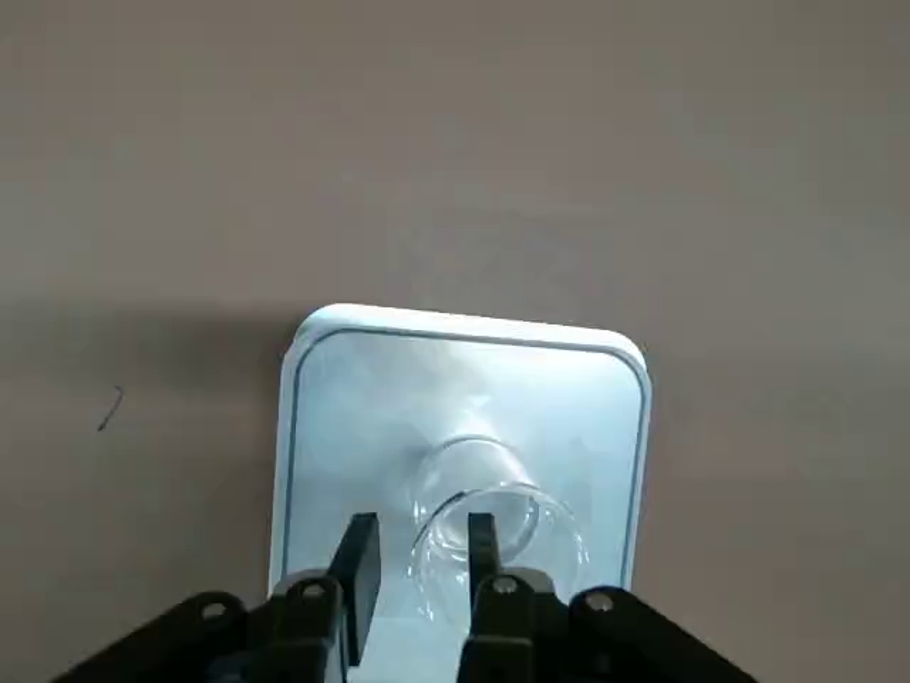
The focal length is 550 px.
Counting only the direction the gripper points, the white electronic scale @ (319,456) is ahead of the jaw tips by 5.1 centimetres.
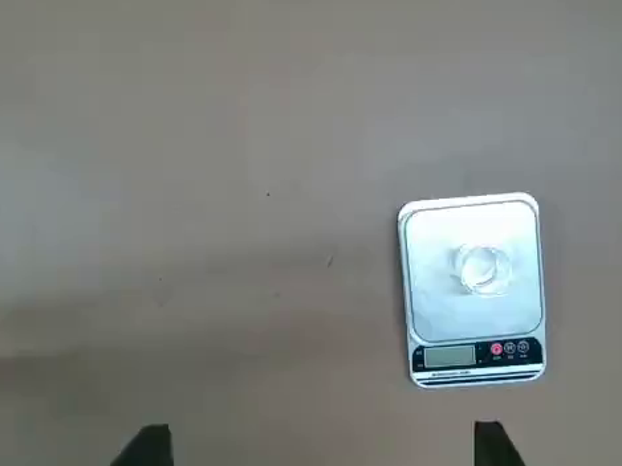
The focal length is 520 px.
Counting only the direction the gripper points, the measuring cup is ahead of the jaw tips by 37.3 centimetres.
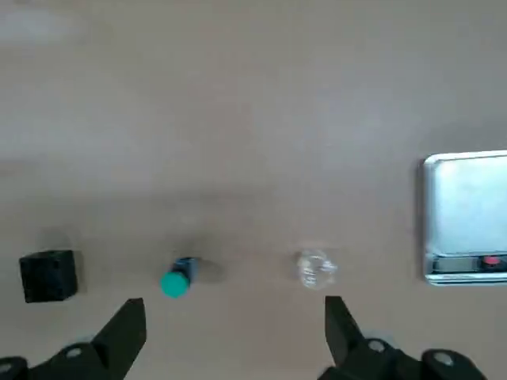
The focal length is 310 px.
Counting only the direction the gripper points, the green button is ahead of the jaw tips by 26.6 centimetres.
